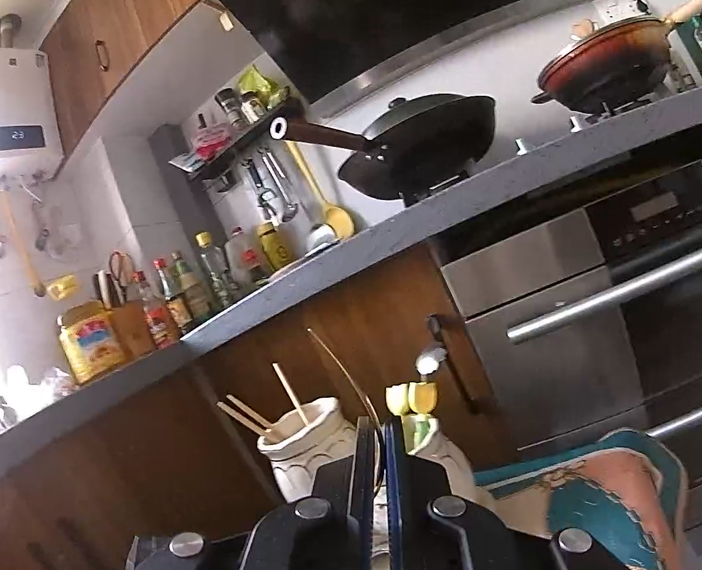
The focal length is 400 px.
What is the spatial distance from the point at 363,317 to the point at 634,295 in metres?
0.362

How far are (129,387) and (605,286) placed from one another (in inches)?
27.18

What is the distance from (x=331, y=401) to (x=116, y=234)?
3.530 ft

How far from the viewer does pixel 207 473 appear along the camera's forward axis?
1.995 feet

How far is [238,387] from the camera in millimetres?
676

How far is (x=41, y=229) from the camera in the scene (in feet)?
3.235

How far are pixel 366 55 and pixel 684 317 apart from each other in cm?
94.4

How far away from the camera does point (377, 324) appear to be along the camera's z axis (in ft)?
1.819

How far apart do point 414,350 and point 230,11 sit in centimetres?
97.7

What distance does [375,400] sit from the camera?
1.903 ft

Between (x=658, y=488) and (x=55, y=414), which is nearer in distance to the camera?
(x=658, y=488)

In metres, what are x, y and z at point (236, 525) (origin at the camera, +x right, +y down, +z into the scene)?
(-0.213, 0.419, 0.595)

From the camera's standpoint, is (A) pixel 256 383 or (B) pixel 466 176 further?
(B) pixel 466 176

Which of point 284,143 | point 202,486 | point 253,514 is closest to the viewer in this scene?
point 202,486

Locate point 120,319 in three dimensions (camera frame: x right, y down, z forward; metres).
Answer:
(-0.650, 0.080, 0.988)

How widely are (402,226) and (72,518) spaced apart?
59.5 cm

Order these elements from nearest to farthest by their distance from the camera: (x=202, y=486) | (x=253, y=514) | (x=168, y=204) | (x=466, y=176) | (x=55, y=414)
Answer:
(x=55, y=414), (x=202, y=486), (x=253, y=514), (x=466, y=176), (x=168, y=204)

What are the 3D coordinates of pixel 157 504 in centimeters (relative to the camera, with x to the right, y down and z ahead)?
(-30.9, 32.7, 49.6)

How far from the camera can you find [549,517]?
0.255 metres

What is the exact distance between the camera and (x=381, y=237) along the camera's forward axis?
0.498m

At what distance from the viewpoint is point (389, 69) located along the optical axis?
96.6 centimetres

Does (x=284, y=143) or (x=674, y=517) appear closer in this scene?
(x=674, y=517)

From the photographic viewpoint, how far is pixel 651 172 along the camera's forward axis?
0.405 meters
